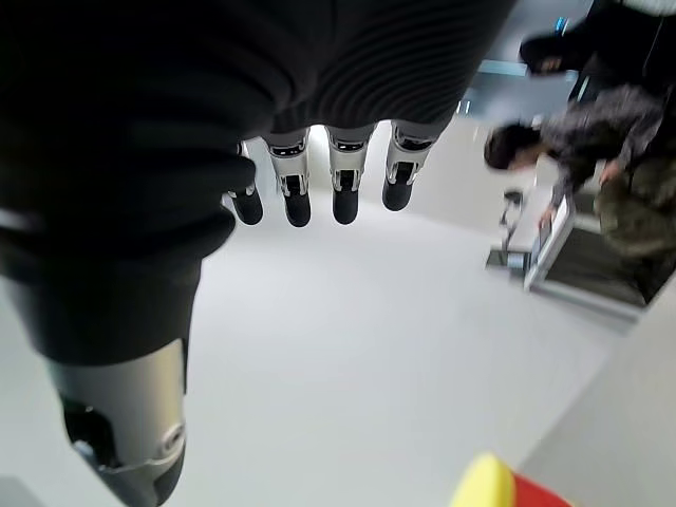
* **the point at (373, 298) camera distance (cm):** 117.2
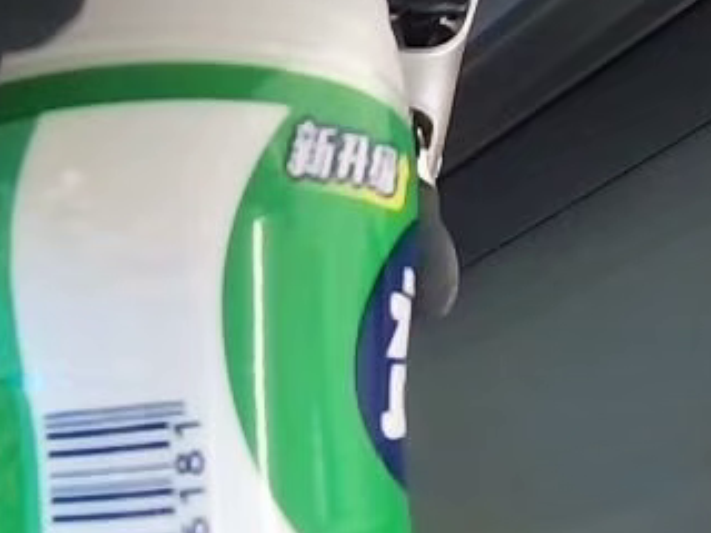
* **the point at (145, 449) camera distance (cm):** 5.7
